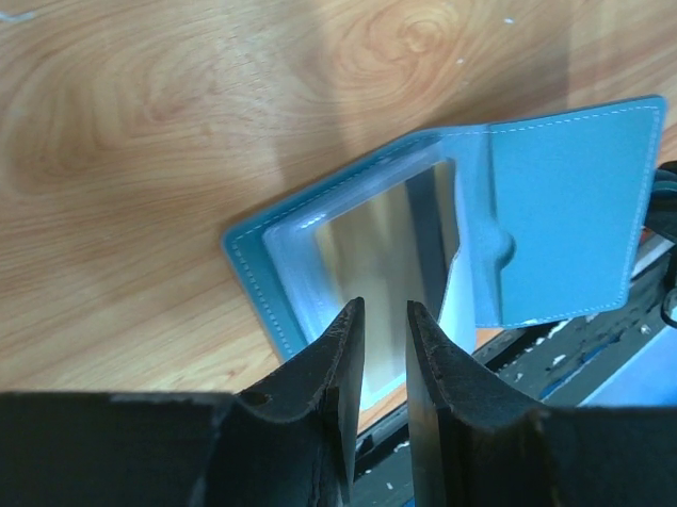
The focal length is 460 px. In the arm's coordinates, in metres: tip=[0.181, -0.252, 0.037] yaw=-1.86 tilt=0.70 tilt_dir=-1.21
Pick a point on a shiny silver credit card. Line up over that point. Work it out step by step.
Shiny silver credit card: at (376, 251)
Where the gripper would land: (363, 291)
Offset right in the picture: about 0.004 m
Offset up in the picture: about 0.015 m
Picture right, in the arm's axes = (cos(yaw), sin(yaw)) = (cos(-1.86), sin(-1.86)) = (-0.285, -0.958)
Picture up, in the arm's axes = (-sin(yaw), cos(yaw)) = (0.958, -0.285)
Move = offset right * picture right + offset up * picture up = 0.004 * (-0.285, -0.958) + 0.015 * (0.958, -0.285) = (0.013, -0.008) m
New position = tip + move = (0.181, -0.252) + (0.013, -0.008) = (0.194, -0.260) m
Length of the move = sqrt(0.013^2 + (-0.008)^2) = 0.015 m
Lined up already (within 0.02 m)? 0.015 < 0.02, so yes
